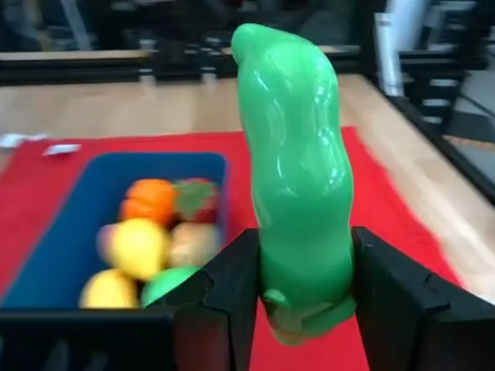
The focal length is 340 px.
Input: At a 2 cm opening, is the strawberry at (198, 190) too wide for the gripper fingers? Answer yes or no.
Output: Yes
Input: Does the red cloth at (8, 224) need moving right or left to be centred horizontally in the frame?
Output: Right
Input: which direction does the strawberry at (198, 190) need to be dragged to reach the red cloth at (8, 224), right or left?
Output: Left
